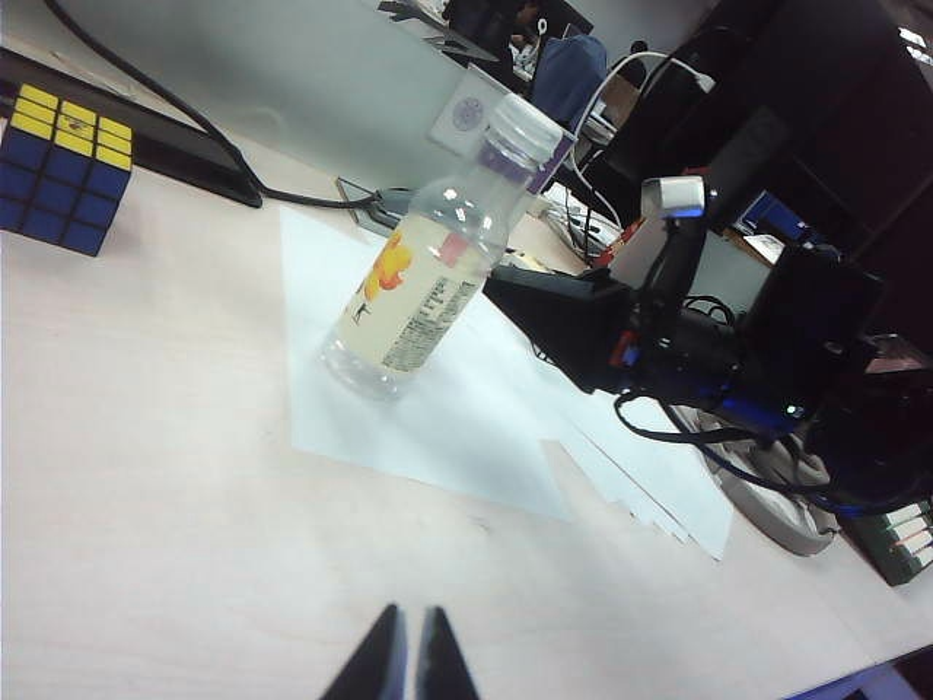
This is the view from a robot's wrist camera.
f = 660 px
If a person described the bottle at column 439, row 255 as being to the left of the coloured puzzle cube at column 66, row 156 here, did they get it right?
=> No.
Where would you grab the coloured puzzle cube at column 66, row 156, its right or left side, to pull it out toward the nearest side edge of the image?
=> Left.
